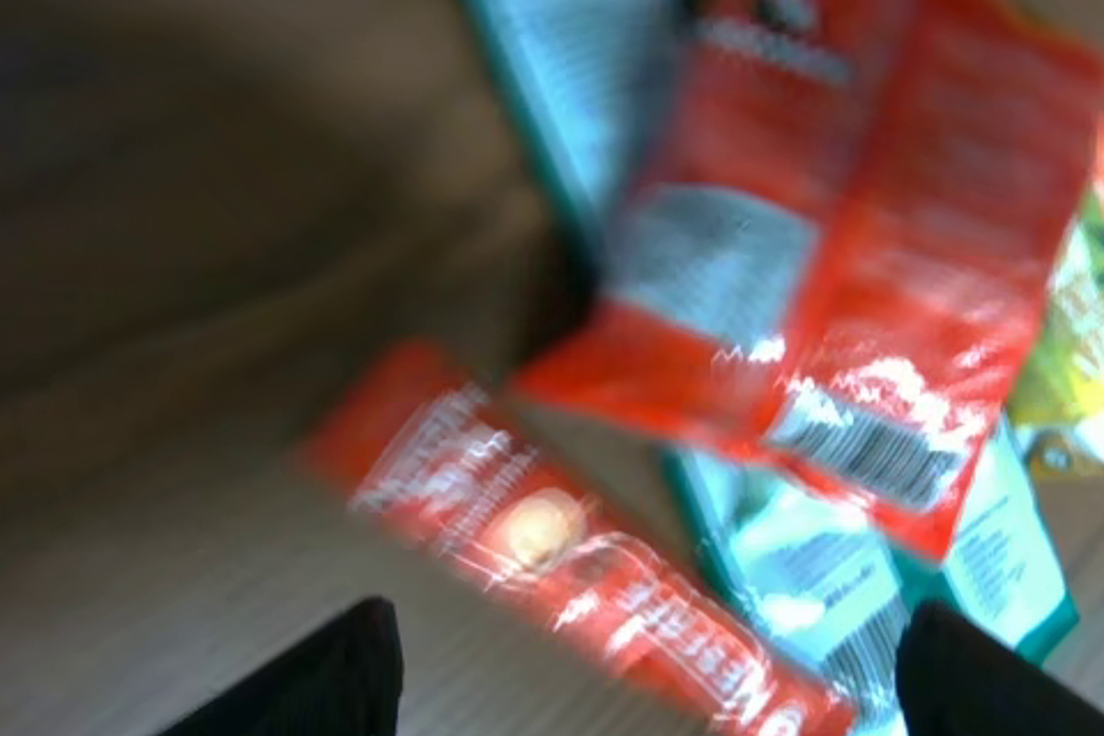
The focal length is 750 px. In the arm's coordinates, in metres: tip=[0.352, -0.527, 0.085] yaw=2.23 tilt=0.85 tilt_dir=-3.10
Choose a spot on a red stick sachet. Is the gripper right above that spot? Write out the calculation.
Red stick sachet: at (571, 571)
Where the gripper would land: (429, 590)
Error right in the picture ≈ 0.028 m
Error up in the picture ≈ 0.005 m
Picture right, in the arm's axes = (cos(yaw), sin(yaw)) = (cos(2.23), sin(2.23)) = (-0.612, 0.790)
Picture up, in the arm's axes = (-sin(yaw), cos(yaw)) = (-0.790, -0.612)
Move = error right × picture right + error up × picture up = 0.028 × (-0.612, 0.790) + 0.005 × (-0.790, -0.612) = (-0.021, 0.019) m
Target = tip + move = (0.352, -0.527) + (-0.021, 0.019) = (0.331, -0.508) m
Length of the move = √((-0.021)² + 0.019²) = 0.028 m
Lined up (within 0.02 m)? 0.028 ≥ 0.02, so no
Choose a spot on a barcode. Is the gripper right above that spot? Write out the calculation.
Barcode: at (865, 447)
Where the gripper would land: (429, 590)
Error right in the picture ≈ 0.076 m
Error up in the picture ≈ 0.032 m
Picture right, in the arm's axes = (cos(yaw), sin(yaw)) = (cos(2.23), sin(2.23)) = (-0.612, 0.790)
Picture up, in the arm's axes = (-sin(yaw), cos(yaw)) = (-0.790, -0.612)
Move = error right × picture right + error up × picture up = 0.076 × (-0.612, 0.790) + 0.032 × (-0.790, -0.612) = (-0.072, 0.040) m
Target = tip + move = (0.352, -0.527) + (-0.072, 0.040) = (0.280, -0.487) m
Length of the move = √((-0.072)² + 0.040²) = 0.082 m
Lined up (within 0.02 m)? 0.082 ≥ 0.02, so no
